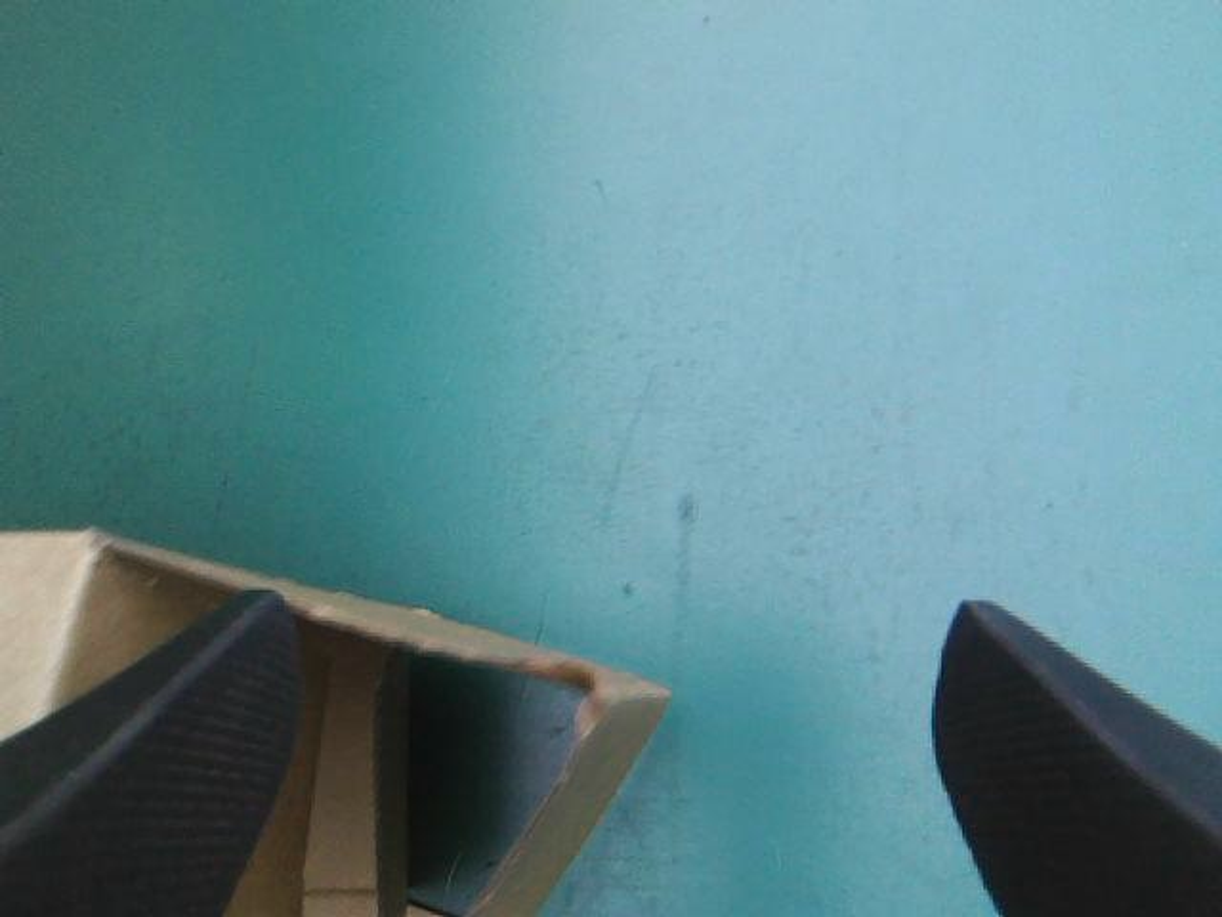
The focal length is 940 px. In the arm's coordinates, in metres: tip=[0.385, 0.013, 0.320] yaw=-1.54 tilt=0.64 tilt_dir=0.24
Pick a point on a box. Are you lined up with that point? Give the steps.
Box: pixel (464, 753)
Going straight down, the gripper lands at: (703, 669)
Offset right in the image ≈ -0.089 m
Offset up in the image ≈ -0.031 m
Image right, in the arm's axes = (cos(yaw), sin(yaw)) = (cos(-1.54), sin(-1.54)) = (0.031, -1.000)
Image up, in the arm's axes = (-sin(yaw), cos(yaw)) = (1.000, 0.031)
Move = offset right × image right + offset up × image up = -0.089 × (0.031, -1.000) + (-0.031) × (1.000, 0.031) = (-0.034, 0.088) m
New position = tip + move = (0.385, 0.013) + (-0.034, 0.088) = (0.351, 0.101) m
Length of the move = √((-0.034)² + 0.088²) = 0.094 m
Lined up (within 0.02 m)? 0.094 ≥ 0.02, so no
